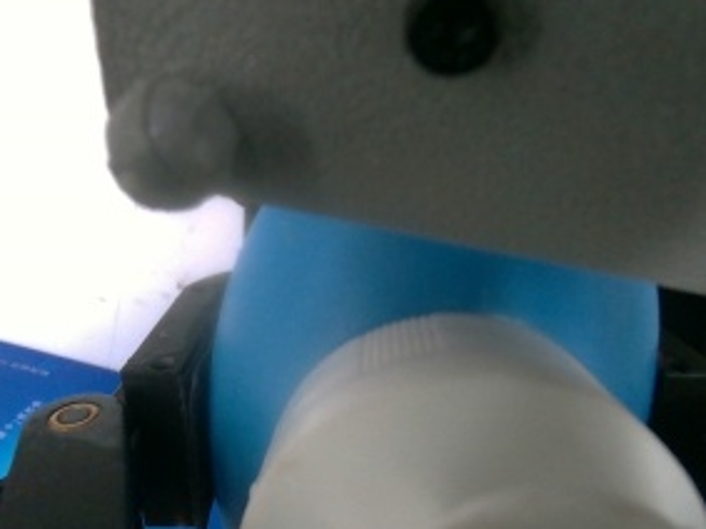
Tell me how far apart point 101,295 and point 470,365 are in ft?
1.18

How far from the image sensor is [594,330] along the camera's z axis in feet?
0.28

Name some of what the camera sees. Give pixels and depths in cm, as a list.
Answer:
- white ribbed cap (482, 462): 5.2 cm
- blue shoulder (407, 285): 8.1 cm

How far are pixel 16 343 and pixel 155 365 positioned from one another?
1.187 ft

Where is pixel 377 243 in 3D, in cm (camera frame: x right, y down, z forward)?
(0.4, -0.3, 8.3)

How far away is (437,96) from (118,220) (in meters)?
0.35

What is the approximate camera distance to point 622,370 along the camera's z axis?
0.09 metres

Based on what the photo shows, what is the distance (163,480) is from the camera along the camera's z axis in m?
0.09

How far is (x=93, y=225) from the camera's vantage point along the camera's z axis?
0.36 m

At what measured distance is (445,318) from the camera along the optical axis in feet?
0.26

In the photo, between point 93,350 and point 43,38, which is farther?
point 93,350

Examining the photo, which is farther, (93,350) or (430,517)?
(93,350)

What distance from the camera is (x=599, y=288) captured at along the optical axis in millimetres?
87

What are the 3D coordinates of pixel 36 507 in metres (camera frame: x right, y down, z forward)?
(-0.038, 0.029, 0.063)

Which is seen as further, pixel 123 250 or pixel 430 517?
pixel 123 250

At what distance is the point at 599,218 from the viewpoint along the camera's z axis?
0.05m

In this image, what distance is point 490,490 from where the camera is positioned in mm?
50

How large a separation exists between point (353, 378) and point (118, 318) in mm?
349
